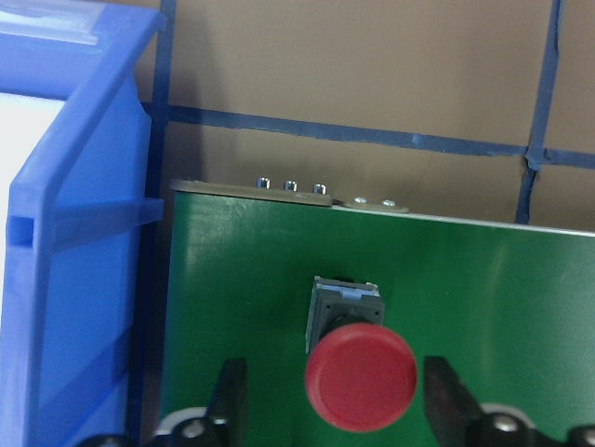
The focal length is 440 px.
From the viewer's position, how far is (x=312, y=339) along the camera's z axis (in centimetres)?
20.0

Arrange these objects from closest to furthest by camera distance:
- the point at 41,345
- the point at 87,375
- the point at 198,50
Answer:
the point at 41,345
the point at 87,375
the point at 198,50

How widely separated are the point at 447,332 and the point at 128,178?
203 mm

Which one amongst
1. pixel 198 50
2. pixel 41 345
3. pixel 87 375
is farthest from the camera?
pixel 198 50

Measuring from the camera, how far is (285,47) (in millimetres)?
301

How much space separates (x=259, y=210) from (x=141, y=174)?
0.091 m

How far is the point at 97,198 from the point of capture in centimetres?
21.8

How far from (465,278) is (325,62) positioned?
0.173m

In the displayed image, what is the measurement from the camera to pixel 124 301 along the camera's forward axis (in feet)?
0.884

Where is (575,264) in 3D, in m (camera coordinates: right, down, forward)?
(0.150, 0.022, 0.240)

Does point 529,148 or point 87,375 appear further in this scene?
point 529,148

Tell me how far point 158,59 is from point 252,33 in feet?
0.219

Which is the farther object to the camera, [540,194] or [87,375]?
[540,194]

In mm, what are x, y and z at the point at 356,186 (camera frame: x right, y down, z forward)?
(37, -27, 313)

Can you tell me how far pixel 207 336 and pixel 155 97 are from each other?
16.6cm

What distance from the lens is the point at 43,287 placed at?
0.520 feet

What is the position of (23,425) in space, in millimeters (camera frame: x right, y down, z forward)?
(-105, 75, 160)

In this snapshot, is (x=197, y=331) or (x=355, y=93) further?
(x=355, y=93)

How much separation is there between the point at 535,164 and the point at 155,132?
0.895ft

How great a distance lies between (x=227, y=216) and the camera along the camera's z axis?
0.768ft

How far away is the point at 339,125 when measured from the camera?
0.309 m

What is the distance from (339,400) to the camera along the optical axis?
0.164 metres

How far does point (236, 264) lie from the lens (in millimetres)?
237
